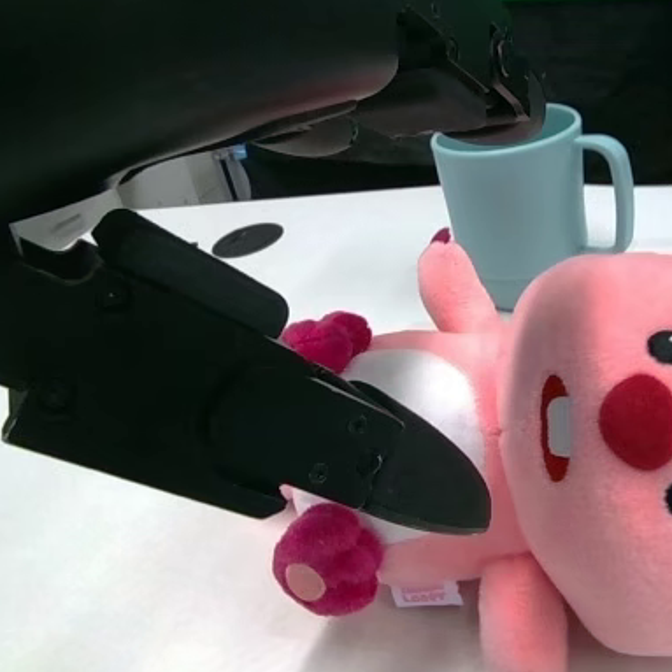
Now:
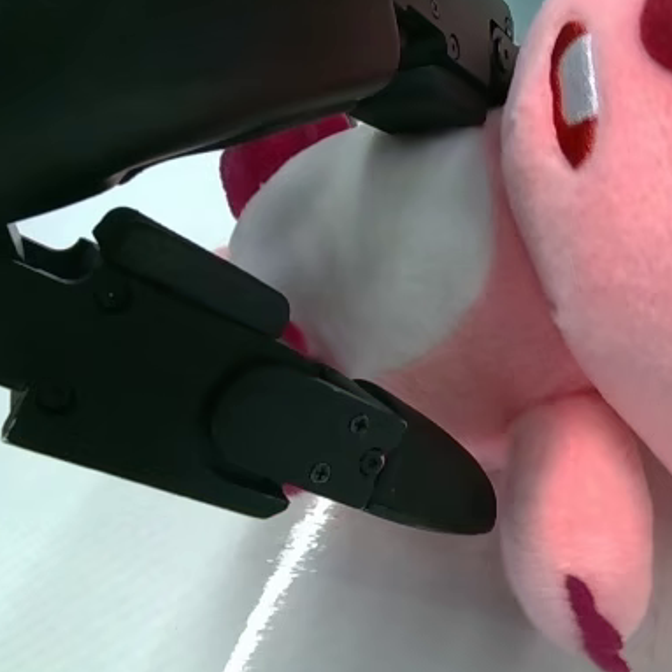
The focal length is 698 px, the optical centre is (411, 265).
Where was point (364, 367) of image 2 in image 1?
hidden
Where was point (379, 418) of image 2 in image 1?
on the gripper
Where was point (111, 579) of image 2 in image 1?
[173, 649]
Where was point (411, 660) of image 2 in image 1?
out of view
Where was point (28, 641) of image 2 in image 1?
out of view
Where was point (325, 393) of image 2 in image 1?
on the gripper
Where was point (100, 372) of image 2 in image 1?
on the gripper
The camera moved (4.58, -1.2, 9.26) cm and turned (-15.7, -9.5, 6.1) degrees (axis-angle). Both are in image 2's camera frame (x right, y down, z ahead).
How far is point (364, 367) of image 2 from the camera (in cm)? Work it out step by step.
Same point in image 1: hidden, so can't triangulate
Depth ≈ 12.7 cm
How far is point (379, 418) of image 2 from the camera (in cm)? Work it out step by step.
Same point in image 1: it moves with the camera, so can't triangulate
Depth ≈ 10.3 cm
